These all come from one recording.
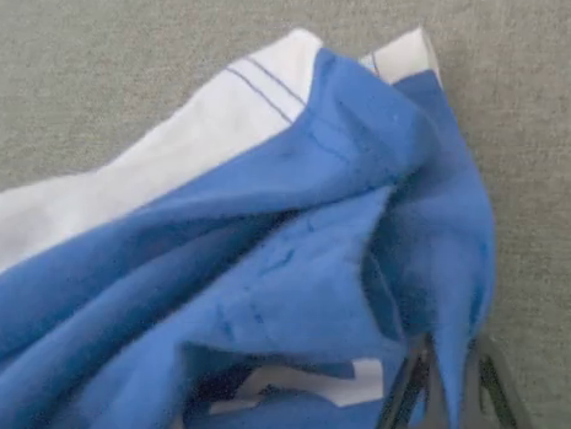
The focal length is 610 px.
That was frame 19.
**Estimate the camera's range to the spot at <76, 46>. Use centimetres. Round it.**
26

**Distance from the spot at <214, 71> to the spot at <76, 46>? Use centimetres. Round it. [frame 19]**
7

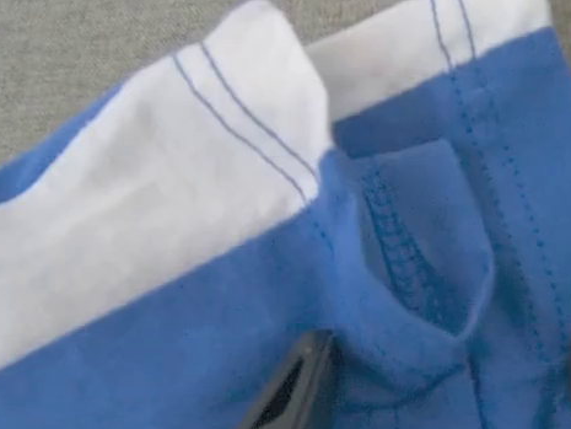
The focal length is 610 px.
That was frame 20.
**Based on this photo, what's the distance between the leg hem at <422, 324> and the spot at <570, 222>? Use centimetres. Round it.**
3

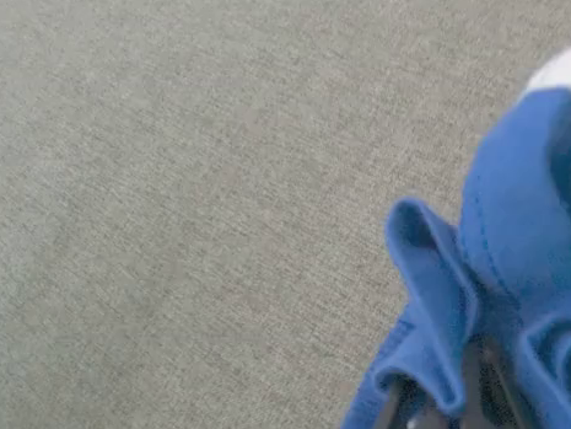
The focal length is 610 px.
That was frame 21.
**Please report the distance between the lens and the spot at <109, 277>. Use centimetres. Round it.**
24

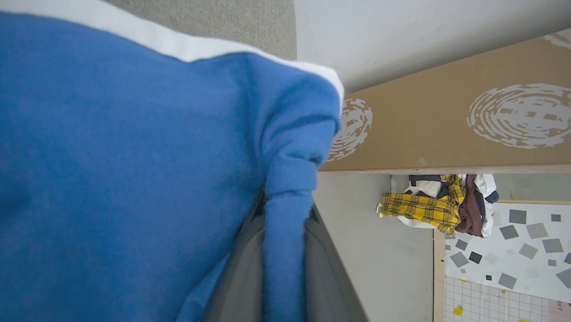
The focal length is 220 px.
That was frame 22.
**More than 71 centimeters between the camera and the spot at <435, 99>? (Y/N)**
N

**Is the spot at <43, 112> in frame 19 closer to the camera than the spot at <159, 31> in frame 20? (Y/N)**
N

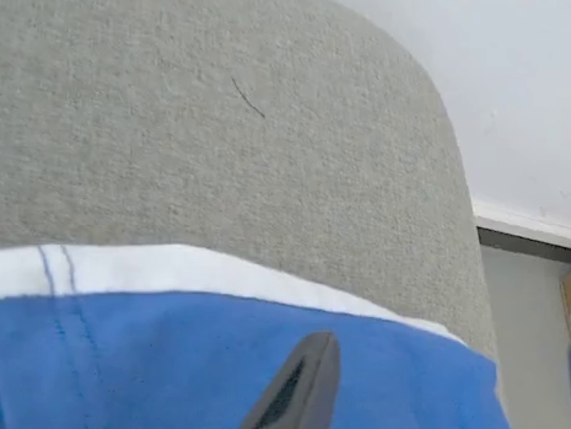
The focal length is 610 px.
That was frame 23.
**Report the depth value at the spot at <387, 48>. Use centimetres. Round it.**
34

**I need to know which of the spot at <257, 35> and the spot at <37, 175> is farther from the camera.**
spot at <257, 35>

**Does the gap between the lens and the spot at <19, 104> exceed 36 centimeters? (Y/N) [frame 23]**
N

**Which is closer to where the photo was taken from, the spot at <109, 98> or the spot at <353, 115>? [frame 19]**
spot at <353, 115>

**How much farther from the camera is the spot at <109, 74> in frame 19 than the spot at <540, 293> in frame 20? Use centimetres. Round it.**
15

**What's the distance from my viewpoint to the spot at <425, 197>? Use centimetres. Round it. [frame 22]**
93

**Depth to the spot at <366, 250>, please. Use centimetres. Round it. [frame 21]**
18

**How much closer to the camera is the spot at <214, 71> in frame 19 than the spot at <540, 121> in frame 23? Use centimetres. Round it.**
36

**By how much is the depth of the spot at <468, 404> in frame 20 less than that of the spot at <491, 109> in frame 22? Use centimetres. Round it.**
35

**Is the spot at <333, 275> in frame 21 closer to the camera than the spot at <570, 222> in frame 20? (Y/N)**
N

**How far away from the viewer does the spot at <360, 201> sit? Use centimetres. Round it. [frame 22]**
93

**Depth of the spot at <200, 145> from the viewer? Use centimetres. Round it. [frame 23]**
25

